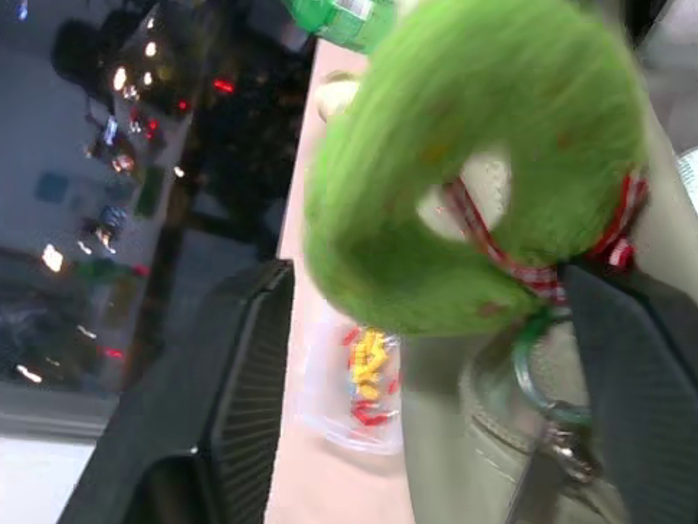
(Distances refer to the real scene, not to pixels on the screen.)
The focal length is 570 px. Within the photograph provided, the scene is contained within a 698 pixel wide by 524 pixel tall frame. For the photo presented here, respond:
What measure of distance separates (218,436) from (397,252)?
40 millimetres

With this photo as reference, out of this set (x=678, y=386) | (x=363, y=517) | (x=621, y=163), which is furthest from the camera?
(x=363, y=517)

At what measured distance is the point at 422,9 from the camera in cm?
7.6

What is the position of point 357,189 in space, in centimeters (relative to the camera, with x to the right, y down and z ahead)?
(0.1, -1.0, 7.9)

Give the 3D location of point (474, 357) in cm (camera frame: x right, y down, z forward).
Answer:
(2.6, 2.0, 11.6)

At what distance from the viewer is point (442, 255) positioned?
0.310 ft

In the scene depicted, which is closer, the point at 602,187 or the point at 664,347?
the point at 664,347

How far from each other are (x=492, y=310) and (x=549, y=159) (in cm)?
2.9

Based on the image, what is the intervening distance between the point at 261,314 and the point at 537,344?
60mm

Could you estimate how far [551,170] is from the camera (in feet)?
0.281

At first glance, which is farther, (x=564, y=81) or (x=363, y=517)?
(x=363, y=517)

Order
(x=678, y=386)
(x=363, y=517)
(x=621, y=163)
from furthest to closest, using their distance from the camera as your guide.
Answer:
(x=363, y=517), (x=621, y=163), (x=678, y=386)

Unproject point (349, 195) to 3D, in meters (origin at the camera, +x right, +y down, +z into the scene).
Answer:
(0.000, -0.010, 0.080)

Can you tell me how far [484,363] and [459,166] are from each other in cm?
4.9

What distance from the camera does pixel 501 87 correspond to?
0.236 feet

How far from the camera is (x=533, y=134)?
7.9cm

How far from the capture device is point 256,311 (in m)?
0.079

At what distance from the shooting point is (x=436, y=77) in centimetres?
7.0

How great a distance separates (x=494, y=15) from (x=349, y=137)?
25 mm

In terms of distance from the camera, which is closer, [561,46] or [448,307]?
[561,46]

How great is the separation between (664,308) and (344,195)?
0.046 m

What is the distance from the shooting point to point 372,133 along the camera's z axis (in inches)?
2.96

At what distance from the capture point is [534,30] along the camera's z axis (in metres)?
0.070
